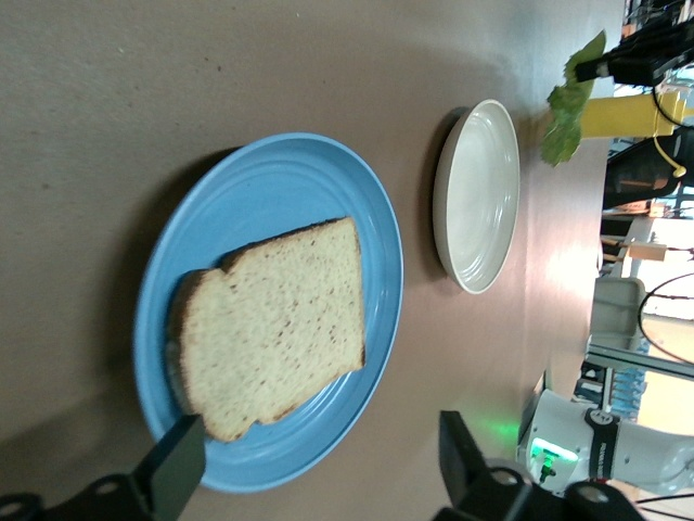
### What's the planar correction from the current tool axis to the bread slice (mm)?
36 mm left / 23 mm up.

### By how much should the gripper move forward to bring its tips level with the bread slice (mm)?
~69 mm.

